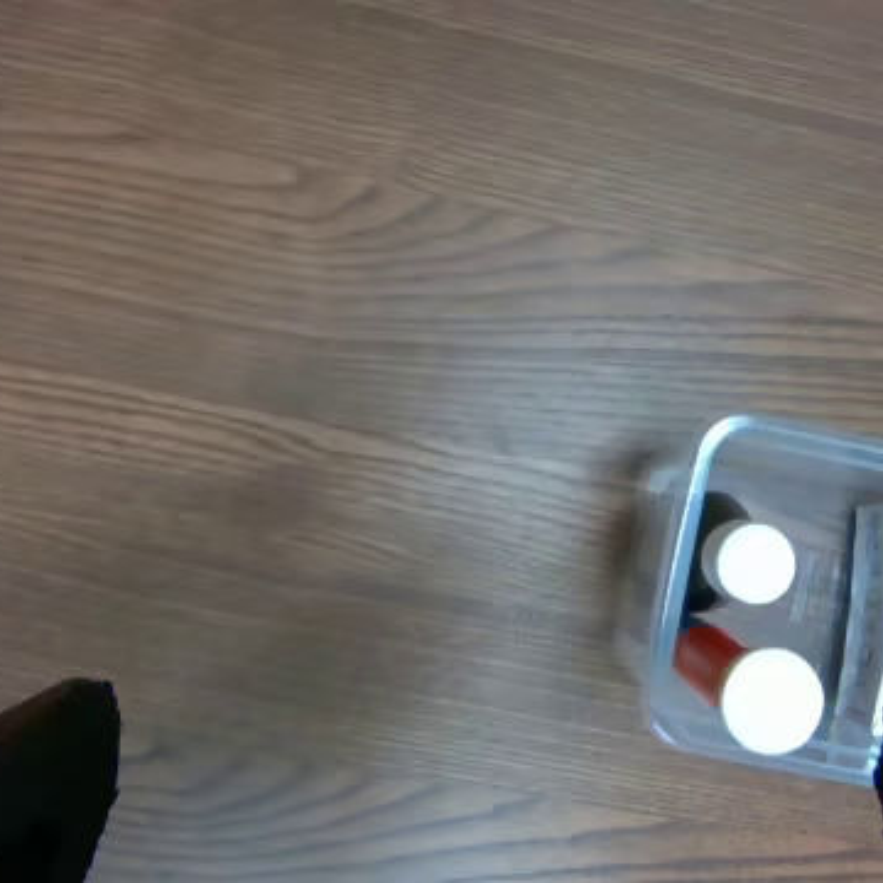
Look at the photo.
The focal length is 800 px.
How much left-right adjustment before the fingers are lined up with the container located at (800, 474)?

15.7 centimeters to the right.

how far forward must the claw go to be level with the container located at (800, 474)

29.3 centimeters.

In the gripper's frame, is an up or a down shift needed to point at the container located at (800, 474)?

Down.

